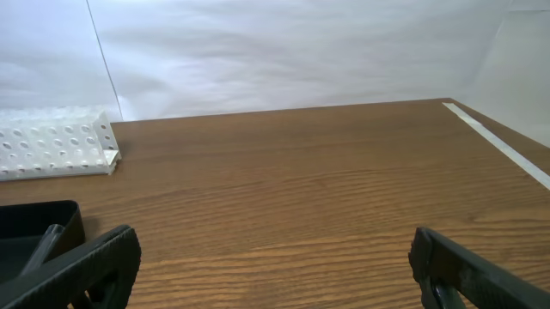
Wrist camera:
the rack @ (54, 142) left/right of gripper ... Left.
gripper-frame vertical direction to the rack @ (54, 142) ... Down.
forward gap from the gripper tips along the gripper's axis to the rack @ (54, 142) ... 0.290 meters.
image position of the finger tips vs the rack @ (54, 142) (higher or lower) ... Lower.
